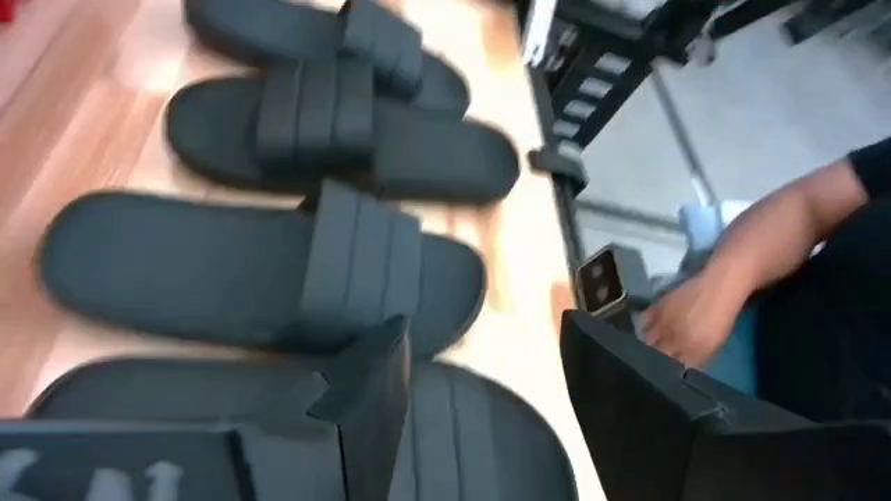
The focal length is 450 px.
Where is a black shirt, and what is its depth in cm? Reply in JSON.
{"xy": [824, 311], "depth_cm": 58.9}
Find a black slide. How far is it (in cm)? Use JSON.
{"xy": [280, 130], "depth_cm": 28.9}
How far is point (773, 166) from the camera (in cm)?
261.5
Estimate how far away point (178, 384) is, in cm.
21.2
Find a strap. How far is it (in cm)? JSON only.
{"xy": [316, 98], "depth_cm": 30.0}
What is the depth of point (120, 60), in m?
0.33
